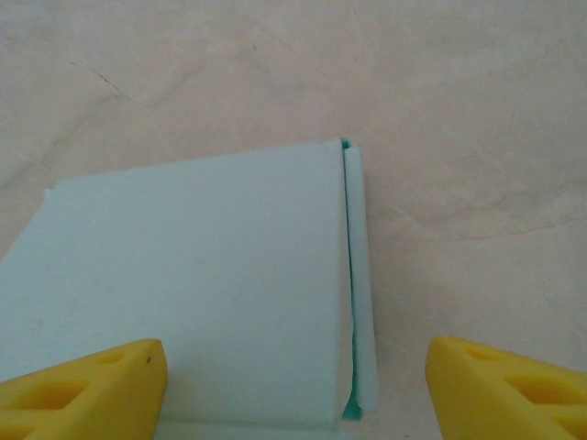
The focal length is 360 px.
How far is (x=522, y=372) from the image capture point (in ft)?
0.233

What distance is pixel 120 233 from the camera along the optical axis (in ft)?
0.475

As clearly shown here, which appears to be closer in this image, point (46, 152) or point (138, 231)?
point (138, 231)

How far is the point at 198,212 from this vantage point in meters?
0.141

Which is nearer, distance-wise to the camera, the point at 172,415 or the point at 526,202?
the point at 172,415

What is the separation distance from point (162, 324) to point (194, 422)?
0.033 m

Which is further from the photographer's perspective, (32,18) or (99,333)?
(32,18)

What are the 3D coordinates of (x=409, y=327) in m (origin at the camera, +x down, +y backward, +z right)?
(0.050, -0.168, 0.056)

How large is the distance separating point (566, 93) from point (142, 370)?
198mm

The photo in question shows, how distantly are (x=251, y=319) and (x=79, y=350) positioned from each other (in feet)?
0.197

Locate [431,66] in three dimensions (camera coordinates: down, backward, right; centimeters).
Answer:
(-7.6, -17.6, 7.0)

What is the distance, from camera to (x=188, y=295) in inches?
4.66

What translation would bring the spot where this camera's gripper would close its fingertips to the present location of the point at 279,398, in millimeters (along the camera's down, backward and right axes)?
(10, 1, -4)

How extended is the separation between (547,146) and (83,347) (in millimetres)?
202

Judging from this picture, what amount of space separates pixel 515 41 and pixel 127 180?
7.53 inches

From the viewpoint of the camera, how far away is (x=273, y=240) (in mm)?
124

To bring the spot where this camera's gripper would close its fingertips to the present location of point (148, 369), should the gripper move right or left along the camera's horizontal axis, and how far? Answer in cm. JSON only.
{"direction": "left", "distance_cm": 3.5}

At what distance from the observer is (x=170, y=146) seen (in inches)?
8.29

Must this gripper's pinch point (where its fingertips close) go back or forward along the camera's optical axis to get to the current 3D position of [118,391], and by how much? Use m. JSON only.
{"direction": "back", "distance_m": 0.021}

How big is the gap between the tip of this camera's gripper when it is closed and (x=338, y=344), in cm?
1.4

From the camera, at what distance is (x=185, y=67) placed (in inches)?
8.36

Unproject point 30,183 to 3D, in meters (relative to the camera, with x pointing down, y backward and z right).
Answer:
(-0.025, -0.237, -0.171)

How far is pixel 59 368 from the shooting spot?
0.247 feet

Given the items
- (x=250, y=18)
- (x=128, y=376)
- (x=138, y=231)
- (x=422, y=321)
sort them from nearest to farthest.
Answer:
(x=128, y=376) < (x=138, y=231) < (x=422, y=321) < (x=250, y=18)

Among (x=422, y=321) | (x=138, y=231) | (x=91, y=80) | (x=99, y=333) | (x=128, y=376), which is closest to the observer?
(x=128, y=376)

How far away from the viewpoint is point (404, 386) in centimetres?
16.7
